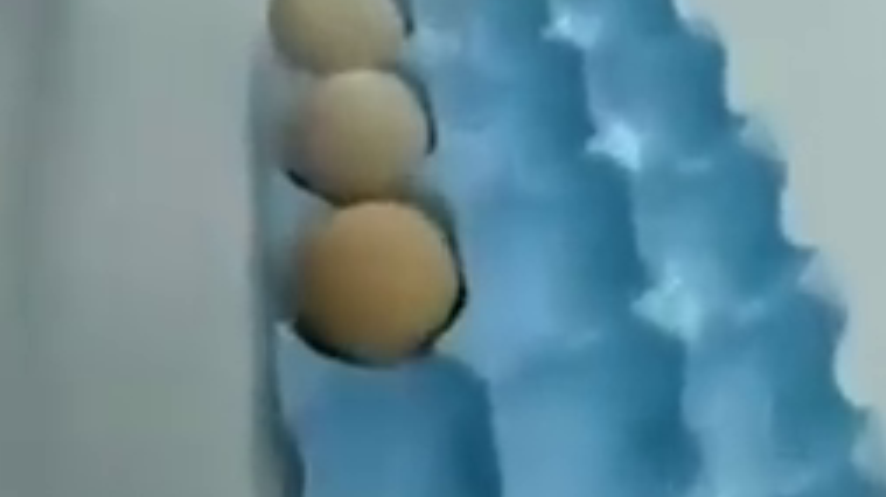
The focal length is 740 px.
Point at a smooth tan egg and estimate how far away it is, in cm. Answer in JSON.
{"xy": [362, 124], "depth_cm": 19.0}
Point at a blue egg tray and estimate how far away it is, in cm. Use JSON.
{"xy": [625, 411], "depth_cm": 16.9}
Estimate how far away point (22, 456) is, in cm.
20.0
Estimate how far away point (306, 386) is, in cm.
17.1
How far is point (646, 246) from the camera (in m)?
0.183
